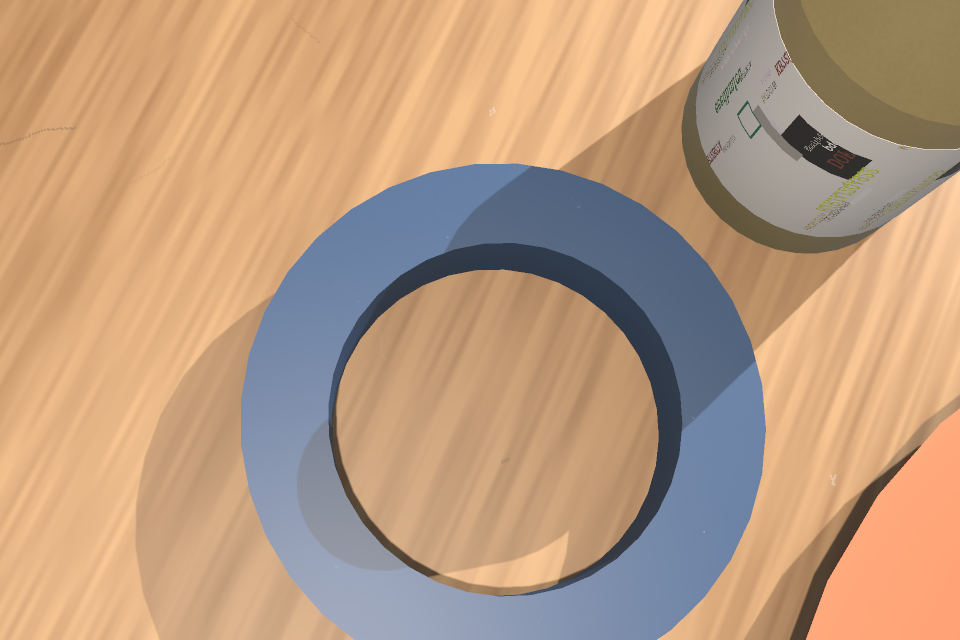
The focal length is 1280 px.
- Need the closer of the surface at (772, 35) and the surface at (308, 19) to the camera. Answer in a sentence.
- Pretty sure it's the surface at (772, 35).
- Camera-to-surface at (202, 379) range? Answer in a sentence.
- The camera is 0.29 metres from the surface at (202, 379).
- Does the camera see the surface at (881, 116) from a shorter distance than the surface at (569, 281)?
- Yes
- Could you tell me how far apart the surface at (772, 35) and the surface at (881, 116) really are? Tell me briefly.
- 0.03 metres
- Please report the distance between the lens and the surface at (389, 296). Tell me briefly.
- Depth: 0.29 metres.
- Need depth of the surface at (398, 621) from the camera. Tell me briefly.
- Looks like 0.26 metres.
